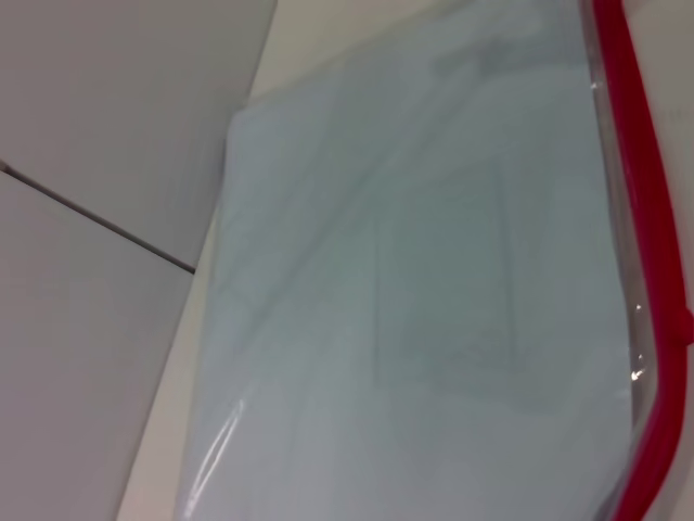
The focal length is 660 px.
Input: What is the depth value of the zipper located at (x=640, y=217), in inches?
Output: 9.2
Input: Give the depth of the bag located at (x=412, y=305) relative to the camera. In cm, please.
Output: 28.1
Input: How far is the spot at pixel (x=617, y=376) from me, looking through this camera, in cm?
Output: 21.6
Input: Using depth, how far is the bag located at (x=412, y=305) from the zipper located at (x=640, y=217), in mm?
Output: 94
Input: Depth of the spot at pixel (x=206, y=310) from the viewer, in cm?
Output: 37.1
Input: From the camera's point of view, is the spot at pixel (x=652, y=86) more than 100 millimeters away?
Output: yes
